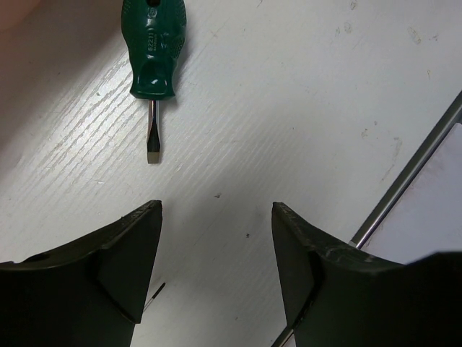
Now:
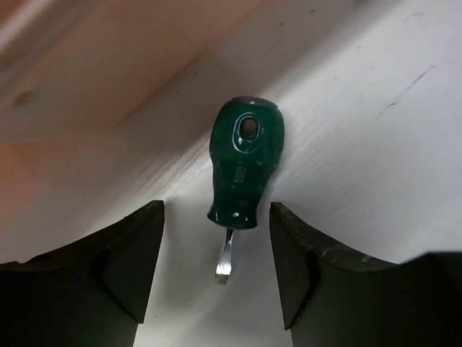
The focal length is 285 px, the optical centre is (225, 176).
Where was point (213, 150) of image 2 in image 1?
[125, 27]
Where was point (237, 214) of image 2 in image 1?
[155, 80]
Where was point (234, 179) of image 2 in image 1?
[148, 48]
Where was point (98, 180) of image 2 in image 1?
[9, 82]
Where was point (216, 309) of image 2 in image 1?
[152, 191]
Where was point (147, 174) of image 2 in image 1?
[63, 71]
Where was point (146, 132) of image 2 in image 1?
[54, 29]
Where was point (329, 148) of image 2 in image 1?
[226, 33]
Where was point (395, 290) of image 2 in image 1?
on the gripper
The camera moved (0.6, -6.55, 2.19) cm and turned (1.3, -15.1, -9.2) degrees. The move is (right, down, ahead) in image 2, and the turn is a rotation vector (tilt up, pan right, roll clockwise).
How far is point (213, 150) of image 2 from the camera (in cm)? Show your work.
Match in image 1: (125, 27)
Lens distortion: small
Corrected for the turn = (125, 27) rotated by (-1.3, 15.1, 9.2) degrees = (227, 34)
Disparity in y = 34 - 150 = -116 px
Pixels from centre = 34 - 176 = -142 px
Depth = (focal length · move down - pixels from centre · move ahead) / disparity = (285 · (-6.55) - (-142) · 2.19) / (-116) = (-1866.75 - (-310.98)) / (-116) = -1555.77 / (-116) = 13.4 cm
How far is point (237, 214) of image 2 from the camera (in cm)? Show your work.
Match in image 1: (155, 80)
Lens distortion: small
Corrected for the turn = (155, 80) rotated by (-1.3, 15.1, 9.2) degrees = (247, 85)
Disparity in y = 85 - 214 = -129 px
Pixels from centre = 85 - 176 = -91 px
Depth = (focal length · move down - pixels from centre · move ahead) / disparity = (285 · (-6.55) - (-91) · 2.19) / (-129) = (-1866.75 - (-199.29)) / (-129) = -1667.46 / (-129) = 12.9 cm
